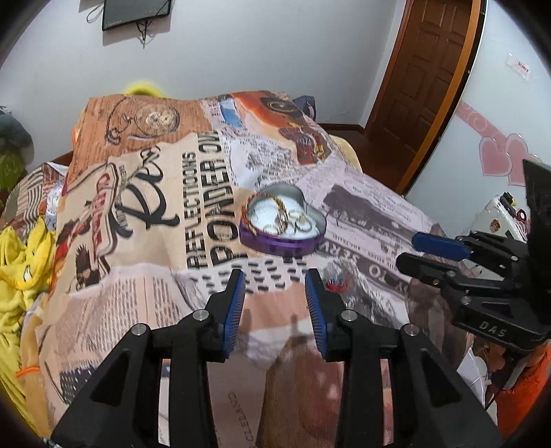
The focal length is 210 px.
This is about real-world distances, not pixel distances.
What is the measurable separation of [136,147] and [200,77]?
102.6cm

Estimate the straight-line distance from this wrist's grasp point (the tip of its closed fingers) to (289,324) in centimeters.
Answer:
8.5

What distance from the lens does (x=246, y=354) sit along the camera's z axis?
143 millimetres

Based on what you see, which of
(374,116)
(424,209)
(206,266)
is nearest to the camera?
(206,266)

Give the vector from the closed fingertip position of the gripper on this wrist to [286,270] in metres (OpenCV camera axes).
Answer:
(0.011, 0.019, 0.101)

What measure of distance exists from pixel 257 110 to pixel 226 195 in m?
0.476

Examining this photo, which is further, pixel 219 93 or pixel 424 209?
pixel 219 93

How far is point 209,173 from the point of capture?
1.019 feet

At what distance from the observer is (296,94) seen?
4.831 ft

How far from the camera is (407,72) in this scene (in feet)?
4.167

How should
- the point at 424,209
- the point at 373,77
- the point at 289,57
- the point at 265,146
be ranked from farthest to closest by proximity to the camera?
the point at 373,77 → the point at 289,57 → the point at 424,209 → the point at 265,146

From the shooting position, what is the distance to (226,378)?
12.3cm

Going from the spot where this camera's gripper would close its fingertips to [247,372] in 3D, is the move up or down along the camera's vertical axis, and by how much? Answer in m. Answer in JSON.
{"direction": "down", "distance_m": 0.080}

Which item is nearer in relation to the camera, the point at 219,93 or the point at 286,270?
the point at 286,270

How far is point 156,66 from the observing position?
848mm

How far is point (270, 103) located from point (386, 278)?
669 mm

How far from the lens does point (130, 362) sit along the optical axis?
46 mm

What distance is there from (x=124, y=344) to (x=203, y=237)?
18.4 centimetres

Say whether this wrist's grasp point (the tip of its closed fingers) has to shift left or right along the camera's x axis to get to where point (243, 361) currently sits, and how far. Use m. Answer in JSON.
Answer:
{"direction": "left", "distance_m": 0.025}

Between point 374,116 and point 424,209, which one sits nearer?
point 424,209

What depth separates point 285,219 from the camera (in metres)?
0.258

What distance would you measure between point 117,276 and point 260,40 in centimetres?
150.5

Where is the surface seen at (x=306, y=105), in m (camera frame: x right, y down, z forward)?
(0.216, -0.819, 1.324)

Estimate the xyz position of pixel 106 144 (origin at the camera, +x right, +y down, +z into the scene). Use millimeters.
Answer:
(-413, -188, 364)

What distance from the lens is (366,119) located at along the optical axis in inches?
76.17

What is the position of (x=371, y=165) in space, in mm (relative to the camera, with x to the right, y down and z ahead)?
(824, -488, 1664)

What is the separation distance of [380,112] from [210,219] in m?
2.164
